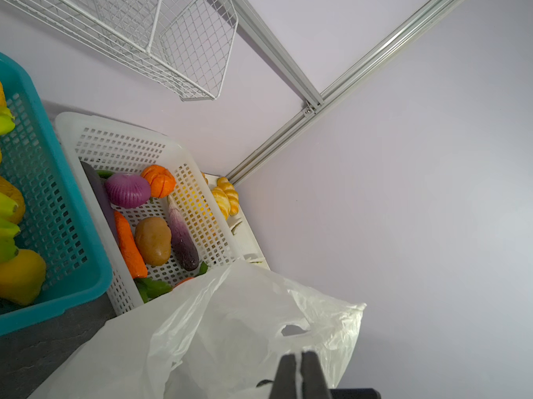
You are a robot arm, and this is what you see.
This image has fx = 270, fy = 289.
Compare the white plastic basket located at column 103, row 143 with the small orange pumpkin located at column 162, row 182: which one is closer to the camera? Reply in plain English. Of the white plastic basket located at column 103, row 143 and the small orange pumpkin located at column 162, row 182, the one in front from the camera's view is the white plastic basket.
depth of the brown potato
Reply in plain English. The estimated depth of the brown potato from the camera is 482 millimetres.
